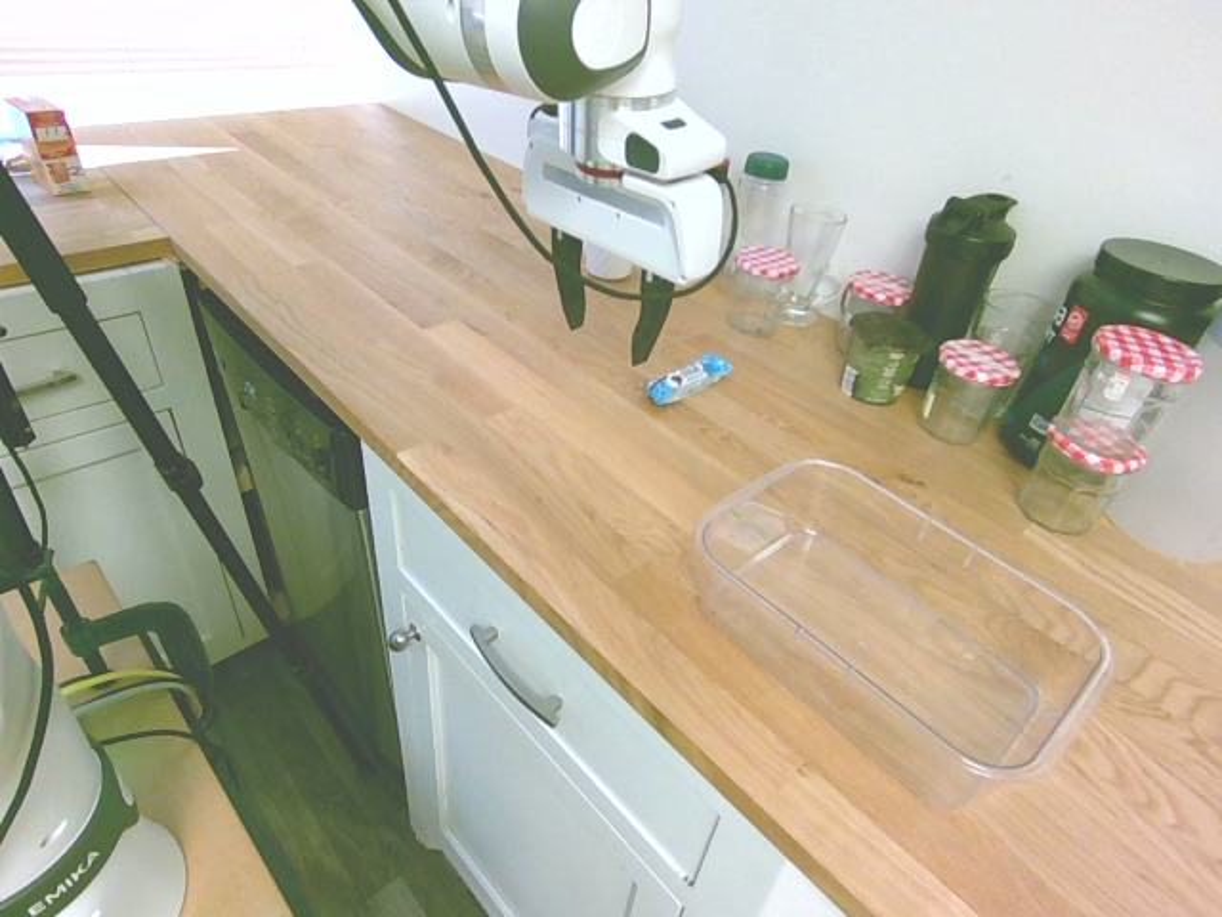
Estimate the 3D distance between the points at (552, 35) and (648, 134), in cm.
11.0
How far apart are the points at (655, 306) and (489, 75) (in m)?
0.219
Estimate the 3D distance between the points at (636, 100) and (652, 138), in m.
0.031
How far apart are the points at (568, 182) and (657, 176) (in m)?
0.120
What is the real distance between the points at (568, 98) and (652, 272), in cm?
15.8
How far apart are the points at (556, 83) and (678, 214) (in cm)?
12.6
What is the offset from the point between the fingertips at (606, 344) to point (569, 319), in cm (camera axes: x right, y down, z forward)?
-3.4, -2.4, 0.9
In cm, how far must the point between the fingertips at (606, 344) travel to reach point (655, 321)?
7.2
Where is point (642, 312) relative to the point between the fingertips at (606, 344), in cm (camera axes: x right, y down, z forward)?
3.0, -1.6, -6.9
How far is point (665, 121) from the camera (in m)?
0.527
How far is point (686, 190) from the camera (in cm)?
52.3
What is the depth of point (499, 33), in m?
0.425
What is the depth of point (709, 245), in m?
0.552
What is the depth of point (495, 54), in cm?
43.7
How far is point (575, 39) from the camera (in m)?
0.425
